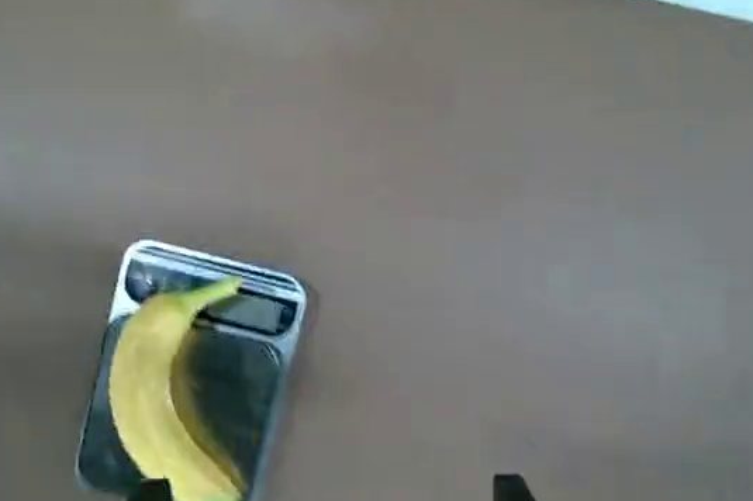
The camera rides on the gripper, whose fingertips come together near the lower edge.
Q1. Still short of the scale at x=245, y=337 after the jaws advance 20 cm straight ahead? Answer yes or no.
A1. yes

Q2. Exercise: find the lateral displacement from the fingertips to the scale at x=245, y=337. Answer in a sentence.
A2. The left/right displacement of the scale at x=245, y=337 relative to the tool tip is 8.5 cm left.

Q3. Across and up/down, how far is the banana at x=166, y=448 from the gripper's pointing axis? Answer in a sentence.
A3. In the tool frame, pointing the fingers straight at the banana at x=166, y=448 calls for a shift of 13.3 cm left and 8.2 cm down.

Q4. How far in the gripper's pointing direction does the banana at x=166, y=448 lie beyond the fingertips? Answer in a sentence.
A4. The approach depth from the fingertips to the banana at x=166, y=448 is about 21.6 cm.

